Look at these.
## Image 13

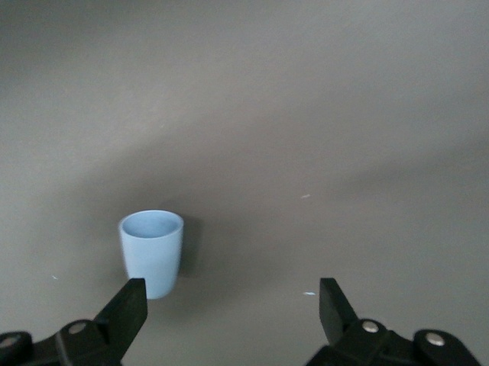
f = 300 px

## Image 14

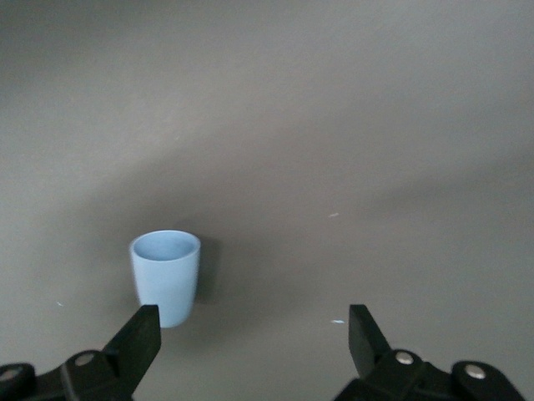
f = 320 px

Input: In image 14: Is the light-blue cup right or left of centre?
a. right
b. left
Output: b
